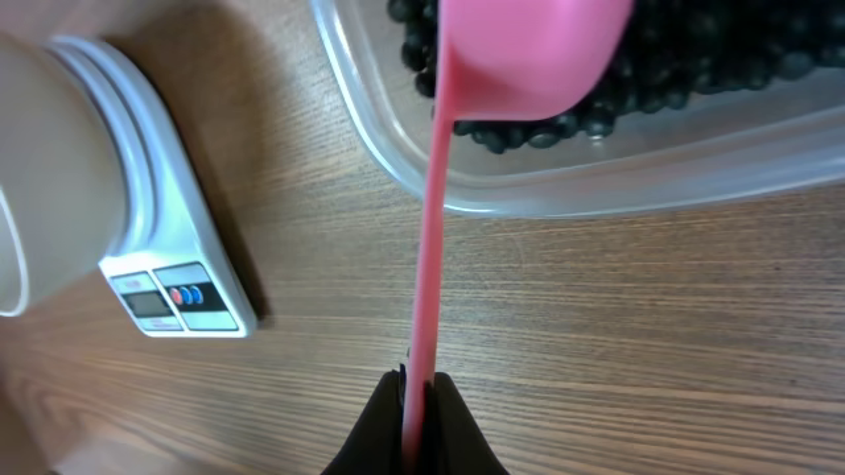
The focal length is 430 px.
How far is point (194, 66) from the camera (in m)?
0.249
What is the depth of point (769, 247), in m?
0.145
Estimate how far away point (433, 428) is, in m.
0.069
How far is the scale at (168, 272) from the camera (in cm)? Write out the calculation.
True span ≈ 21.4 cm
Edge pixels: (67, 37), (197, 337)
Apparent span = sqrt((197 - 67)^2 + (337 - 37)^2) = 327 px
Depth = focal length * true span / apparent span = 430 * 21.4 / 327 = 28.1 cm
